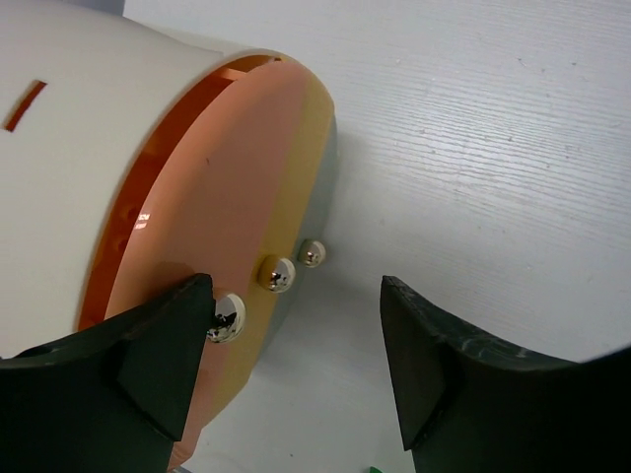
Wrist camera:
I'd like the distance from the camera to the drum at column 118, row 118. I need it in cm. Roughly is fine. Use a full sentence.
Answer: In camera coordinates, the drum at column 118, row 118 has a depth of 13 cm.
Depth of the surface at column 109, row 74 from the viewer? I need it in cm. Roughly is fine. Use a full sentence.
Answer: The z-distance from the camera to the surface at column 109, row 74 is 14 cm.
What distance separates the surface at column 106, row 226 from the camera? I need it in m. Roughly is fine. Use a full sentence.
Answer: Looking through the camera, the surface at column 106, row 226 is about 0.12 m away.
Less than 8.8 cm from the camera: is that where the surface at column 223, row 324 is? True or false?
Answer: False.
